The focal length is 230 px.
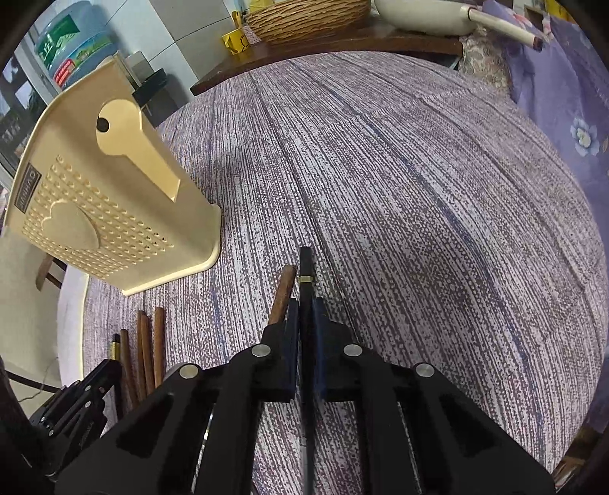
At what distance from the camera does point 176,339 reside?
0.480ft

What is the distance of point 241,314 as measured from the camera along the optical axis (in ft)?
0.465

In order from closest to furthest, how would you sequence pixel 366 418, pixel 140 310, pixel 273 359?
pixel 366 418 < pixel 273 359 < pixel 140 310

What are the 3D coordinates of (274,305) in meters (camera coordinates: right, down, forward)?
(-0.018, 0.035, 0.132)

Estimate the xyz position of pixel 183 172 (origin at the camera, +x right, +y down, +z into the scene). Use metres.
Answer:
(-0.089, -0.054, 0.150)

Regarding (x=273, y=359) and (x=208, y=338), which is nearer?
(x=273, y=359)

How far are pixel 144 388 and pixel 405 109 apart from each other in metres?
0.350

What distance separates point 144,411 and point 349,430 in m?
0.098

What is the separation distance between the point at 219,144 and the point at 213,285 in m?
0.186

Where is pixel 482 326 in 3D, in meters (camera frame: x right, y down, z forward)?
(0.096, 0.044, 0.095)

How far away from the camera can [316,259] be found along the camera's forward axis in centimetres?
14.5

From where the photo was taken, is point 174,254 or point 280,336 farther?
point 174,254

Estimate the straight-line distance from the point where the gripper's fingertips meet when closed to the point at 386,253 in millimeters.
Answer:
57

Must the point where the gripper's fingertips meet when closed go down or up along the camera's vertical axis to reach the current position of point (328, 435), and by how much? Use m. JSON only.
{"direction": "down", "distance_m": 0.063}

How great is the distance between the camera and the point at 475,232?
0.118m

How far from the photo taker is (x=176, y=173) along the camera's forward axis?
0.139 metres

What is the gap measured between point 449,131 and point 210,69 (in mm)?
853

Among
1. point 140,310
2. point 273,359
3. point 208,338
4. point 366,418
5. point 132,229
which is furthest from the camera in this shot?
point 140,310

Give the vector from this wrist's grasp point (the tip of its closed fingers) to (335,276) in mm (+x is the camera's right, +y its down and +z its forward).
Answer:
(16, -18, 7)

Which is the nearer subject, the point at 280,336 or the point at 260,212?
the point at 280,336

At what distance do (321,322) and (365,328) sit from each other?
0.123ft

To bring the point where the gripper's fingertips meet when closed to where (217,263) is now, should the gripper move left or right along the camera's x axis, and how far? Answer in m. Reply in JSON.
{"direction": "left", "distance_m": 0.066}

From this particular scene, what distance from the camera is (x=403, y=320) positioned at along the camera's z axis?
4.43 inches

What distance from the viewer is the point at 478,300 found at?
0.334 feet

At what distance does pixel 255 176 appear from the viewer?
0.200 m

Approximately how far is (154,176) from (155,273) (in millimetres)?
83

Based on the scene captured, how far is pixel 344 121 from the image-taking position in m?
0.205
